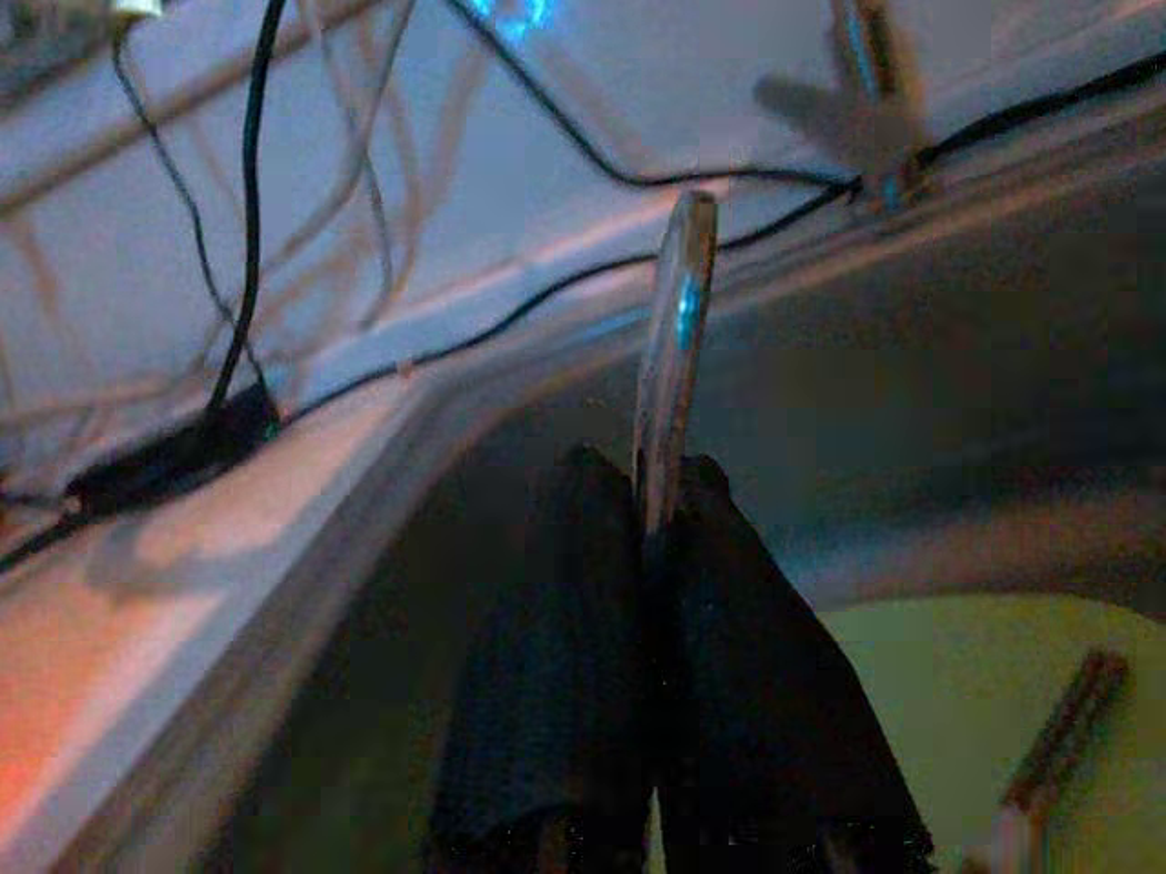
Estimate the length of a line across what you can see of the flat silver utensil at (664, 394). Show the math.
True size ≈ 3.7 cm
Edge pixels: (642, 532), (698, 189)
Apparent size = √((698 − 642)² + (532 − 189)²) = 348 px
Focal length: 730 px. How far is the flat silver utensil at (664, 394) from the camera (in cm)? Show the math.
Distance = focal length × true size / apparent size = 730 × 3.7 / 348 = 7.8 cm
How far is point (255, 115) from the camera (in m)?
0.357
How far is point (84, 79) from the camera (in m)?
0.409
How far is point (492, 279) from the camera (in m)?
0.450
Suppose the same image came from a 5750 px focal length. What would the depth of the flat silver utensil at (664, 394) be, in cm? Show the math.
Distance = focal length × true size / apparent size = 5750 × 3.7 / 348 = 61.1 cm
